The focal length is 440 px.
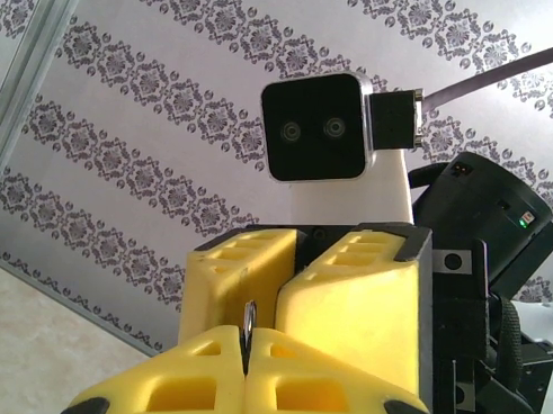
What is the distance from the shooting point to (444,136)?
0.649 metres

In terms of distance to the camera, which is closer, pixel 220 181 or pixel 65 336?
pixel 65 336

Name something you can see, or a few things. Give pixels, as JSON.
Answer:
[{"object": "keyring", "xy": [248, 324]}]

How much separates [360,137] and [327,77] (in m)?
0.027

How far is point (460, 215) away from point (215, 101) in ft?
1.612

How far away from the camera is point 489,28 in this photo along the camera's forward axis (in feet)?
2.027

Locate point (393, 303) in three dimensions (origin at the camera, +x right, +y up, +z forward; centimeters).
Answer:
(2.7, -2.2, 10.6)

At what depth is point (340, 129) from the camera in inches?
6.97

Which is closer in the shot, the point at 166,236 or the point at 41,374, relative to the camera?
the point at 41,374

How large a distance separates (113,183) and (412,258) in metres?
0.645

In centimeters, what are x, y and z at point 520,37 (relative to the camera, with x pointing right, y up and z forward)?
(33.3, 23.2, 61.8)

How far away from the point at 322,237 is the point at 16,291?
0.579m

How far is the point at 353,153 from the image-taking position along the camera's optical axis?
0.583 ft

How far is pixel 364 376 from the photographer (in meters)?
0.074

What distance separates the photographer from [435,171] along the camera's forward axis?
26.3 centimetres

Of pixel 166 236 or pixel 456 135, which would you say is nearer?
pixel 456 135

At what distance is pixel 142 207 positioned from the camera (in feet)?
2.266

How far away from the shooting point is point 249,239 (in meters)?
0.149
